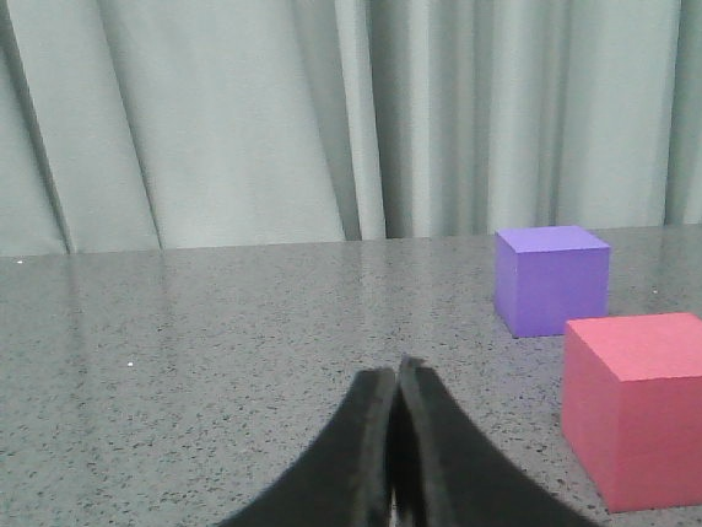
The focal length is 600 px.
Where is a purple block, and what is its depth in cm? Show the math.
Pixel: (552, 269)
Edges: (496, 281), (608, 281)
Size in pixels = 608 - 496 = 112 px
True size ≈ 7.7 cm
Distance from the camera = focal length × true size / size in pixels = 600 × 7.7 / 112 = 41.2 cm
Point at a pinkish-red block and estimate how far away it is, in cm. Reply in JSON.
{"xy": [667, 399], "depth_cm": 22.8}
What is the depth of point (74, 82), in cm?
58.9
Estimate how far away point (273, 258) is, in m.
0.605
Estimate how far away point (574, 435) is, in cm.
27.8
